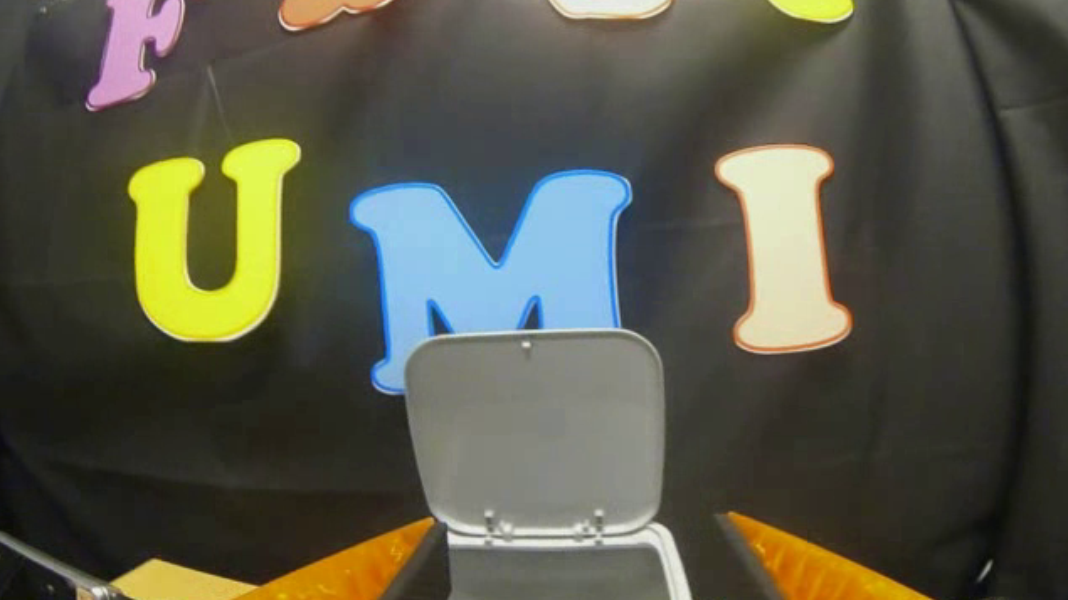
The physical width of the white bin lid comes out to 190 millimeters.
